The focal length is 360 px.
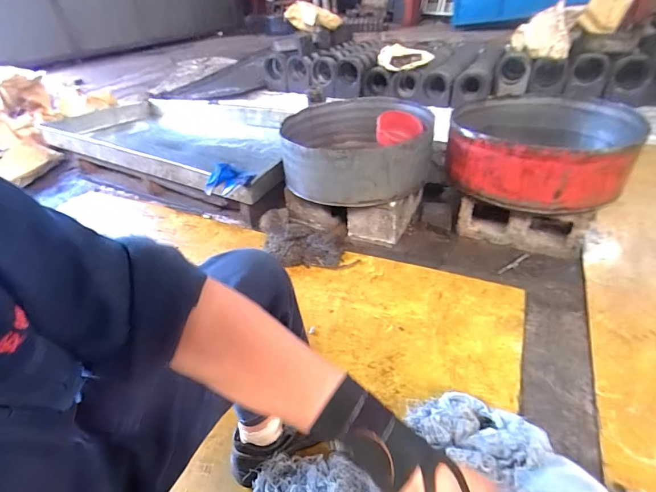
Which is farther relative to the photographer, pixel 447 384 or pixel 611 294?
pixel 611 294

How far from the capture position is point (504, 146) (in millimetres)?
1014

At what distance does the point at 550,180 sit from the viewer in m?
0.984

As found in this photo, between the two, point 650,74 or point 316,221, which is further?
point 650,74

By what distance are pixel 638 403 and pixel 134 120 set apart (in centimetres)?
274.7

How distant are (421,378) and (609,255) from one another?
769 millimetres

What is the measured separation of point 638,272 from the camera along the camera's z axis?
1.072 meters

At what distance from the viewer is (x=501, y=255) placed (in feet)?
3.845

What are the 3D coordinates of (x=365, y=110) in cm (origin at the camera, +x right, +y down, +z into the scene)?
(15.6, -56.8, 149.7)

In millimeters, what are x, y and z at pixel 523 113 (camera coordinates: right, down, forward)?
(714, -484, 1311)

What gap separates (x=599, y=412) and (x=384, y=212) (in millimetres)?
747

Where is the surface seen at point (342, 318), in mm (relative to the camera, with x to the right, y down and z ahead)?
(42, 209, 1040)

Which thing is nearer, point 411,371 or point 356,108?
point 411,371

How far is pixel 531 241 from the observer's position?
3.860ft

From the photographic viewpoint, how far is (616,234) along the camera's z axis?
1208mm

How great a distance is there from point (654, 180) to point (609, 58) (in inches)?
40.50

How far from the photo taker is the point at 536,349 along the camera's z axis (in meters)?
0.901

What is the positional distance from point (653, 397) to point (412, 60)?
242.7 cm

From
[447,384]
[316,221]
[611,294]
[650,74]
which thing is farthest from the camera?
[650,74]

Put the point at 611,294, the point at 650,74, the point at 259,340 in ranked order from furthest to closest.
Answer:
1. the point at 650,74
2. the point at 611,294
3. the point at 259,340

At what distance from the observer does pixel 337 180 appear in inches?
43.39

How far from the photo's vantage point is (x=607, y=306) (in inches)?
37.98

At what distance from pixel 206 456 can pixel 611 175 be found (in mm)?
1222
